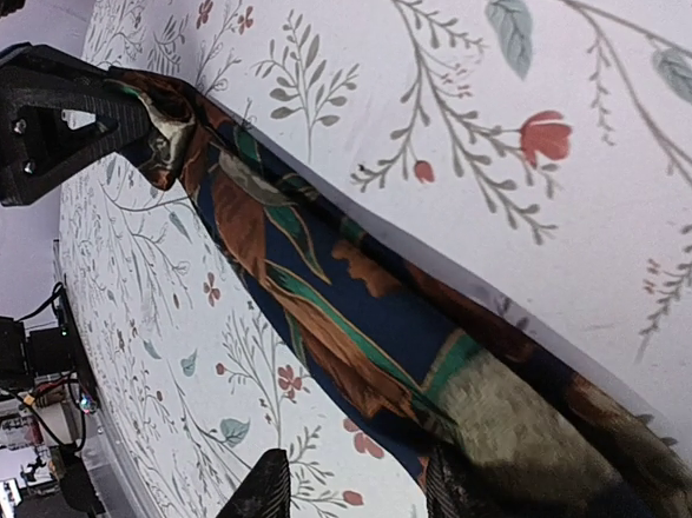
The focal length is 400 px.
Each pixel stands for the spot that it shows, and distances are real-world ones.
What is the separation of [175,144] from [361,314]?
11.7 centimetres

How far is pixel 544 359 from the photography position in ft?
0.248

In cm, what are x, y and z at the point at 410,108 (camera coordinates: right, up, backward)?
(1.6, 3.7, -9.5)

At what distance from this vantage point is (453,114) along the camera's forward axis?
0.285 feet

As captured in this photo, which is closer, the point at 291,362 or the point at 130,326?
the point at 291,362

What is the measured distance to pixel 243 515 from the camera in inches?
2.47

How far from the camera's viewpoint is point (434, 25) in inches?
3.43

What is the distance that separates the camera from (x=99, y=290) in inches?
12.82

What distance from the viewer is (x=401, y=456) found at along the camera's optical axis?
99 millimetres

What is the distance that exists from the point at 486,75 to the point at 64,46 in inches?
24.15

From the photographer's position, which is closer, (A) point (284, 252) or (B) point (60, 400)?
(A) point (284, 252)

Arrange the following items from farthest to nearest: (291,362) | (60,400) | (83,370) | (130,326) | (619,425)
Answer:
(60,400), (83,370), (130,326), (291,362), (619,425)

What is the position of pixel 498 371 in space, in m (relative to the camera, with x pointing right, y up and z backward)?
(0.031, -0.023, -0.076)

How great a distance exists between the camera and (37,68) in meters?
0.139

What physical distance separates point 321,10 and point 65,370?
543 mm

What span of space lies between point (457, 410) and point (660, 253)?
5.3 cm

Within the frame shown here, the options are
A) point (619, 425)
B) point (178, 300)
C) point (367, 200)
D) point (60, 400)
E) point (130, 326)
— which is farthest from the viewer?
point (60, 400)

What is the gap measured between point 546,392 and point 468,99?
0.067 meters

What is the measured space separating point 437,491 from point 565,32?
0.106m

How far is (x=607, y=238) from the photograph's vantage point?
6.6 centimetres

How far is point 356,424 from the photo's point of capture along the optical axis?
0.359 feet

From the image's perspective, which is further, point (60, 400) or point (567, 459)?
point (60, 400)

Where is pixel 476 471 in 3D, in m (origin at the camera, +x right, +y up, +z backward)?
(0.029, -0.048, -0.078)
